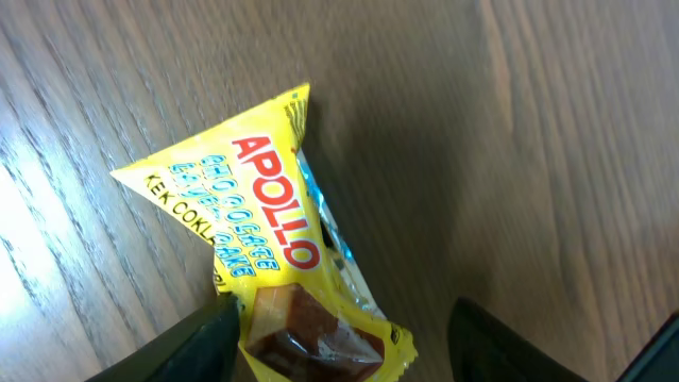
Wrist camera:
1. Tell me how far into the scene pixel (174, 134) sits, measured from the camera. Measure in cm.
10.5
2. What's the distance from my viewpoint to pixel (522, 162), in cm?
16.0
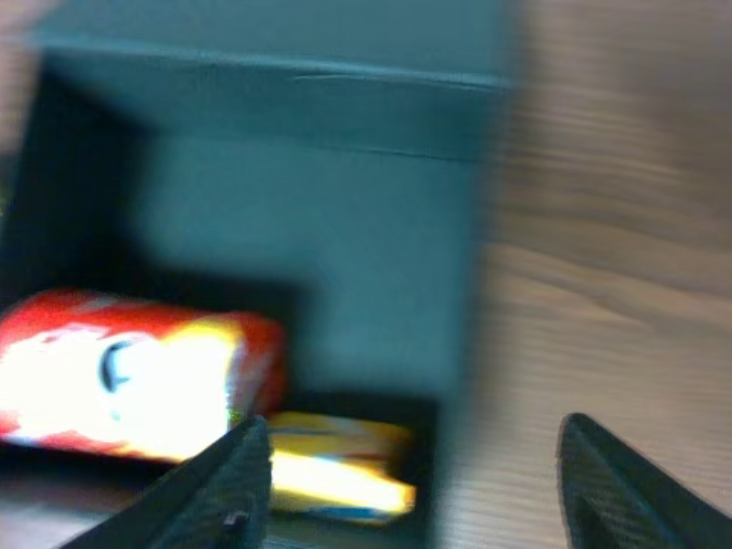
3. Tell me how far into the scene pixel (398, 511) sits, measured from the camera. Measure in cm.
19.6
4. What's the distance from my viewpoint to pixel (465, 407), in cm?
25.0
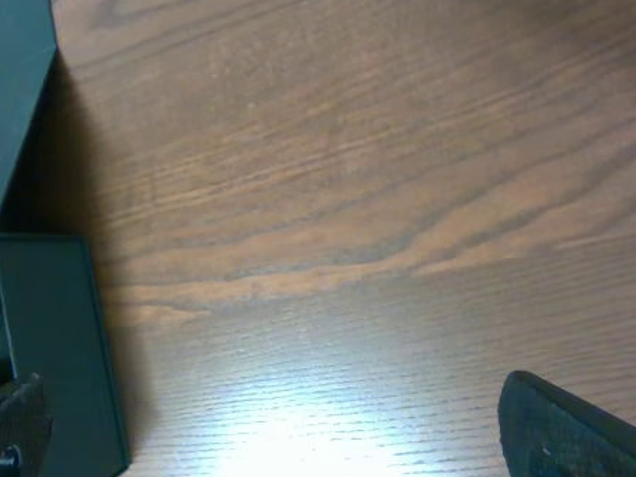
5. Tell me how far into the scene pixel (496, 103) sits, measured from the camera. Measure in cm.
27.5
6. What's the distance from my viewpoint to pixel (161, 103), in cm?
33.3
